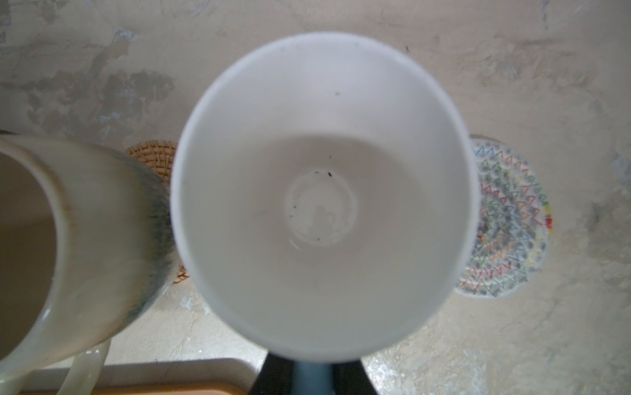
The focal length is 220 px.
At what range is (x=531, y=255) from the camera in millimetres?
158

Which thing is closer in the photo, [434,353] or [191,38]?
[434,353]

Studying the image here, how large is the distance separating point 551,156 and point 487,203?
0.208 feet

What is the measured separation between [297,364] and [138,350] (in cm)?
17.7

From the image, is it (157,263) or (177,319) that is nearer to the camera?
(157,263)

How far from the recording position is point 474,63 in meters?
0.176

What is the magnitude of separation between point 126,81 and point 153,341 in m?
0.198

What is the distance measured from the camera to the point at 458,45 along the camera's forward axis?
0.584 ft

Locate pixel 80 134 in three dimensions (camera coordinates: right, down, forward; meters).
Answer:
(-0.192, -0.047, 0.185)

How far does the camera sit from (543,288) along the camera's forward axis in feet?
0.529

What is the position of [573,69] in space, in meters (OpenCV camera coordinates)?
(0.204, -0.092, 0.173)

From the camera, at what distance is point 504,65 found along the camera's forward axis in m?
0.175

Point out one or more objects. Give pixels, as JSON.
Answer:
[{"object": "rattan coaster", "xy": [153, 160]}]

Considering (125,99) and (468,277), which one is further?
(125,99)

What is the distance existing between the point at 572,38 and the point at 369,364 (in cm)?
28.4

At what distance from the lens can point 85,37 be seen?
0.192 metres

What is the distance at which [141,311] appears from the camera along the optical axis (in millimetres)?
115

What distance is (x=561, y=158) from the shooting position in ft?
0.551
